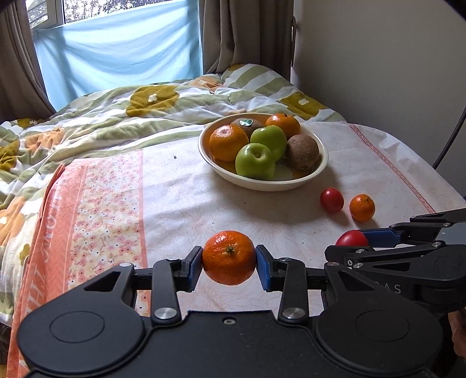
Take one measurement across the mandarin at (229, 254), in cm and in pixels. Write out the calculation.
Physical span ≈ 3.6 cm
Edge pixels: (229, 230), (229, 285)
Span in pixels = 285 − 230 = 55 px
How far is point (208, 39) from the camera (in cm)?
103.1
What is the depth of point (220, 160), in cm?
31.6
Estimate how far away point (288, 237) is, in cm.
24.4
